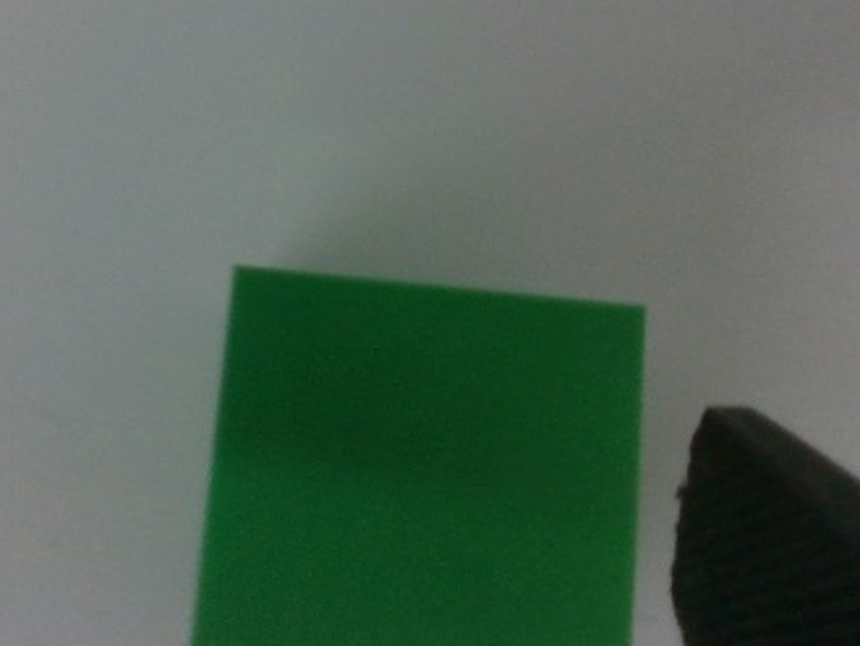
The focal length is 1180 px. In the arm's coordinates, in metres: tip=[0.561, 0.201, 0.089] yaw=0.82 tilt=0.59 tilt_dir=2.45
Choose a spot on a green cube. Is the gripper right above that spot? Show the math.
Green cube: at (427, 474)
Spot straight below the gripper: (326, 485)
Gap right in the picture ~ 0.012 m
Gap up in the picture ~ 0.002 m
Picture right, in the arm's axes = (cos(yaw), sin(yaw)) = (cos(0.82), sin(0.82)) = (0.682, 0.731)
Picture up, in the arm's axes = (-sin(yaw), cos(yaw)) = (-0.731, 0.682)
Move = gap right * picture right + gap up * picture up = 0.012 * (0.682, 0.731) + 0.002 * (-0.731, 0.682) = (0.007, 0.010) m
Goal = tip + move = (0.561, 0.201) + (0.007, 0.010) = (0.568, 0.211) m
Distance to move = sqrt(0.007**2 + 0.010**2) = 0.012 m
Lined up (within 0.02 m)? 0.012 < 0.02, so yes
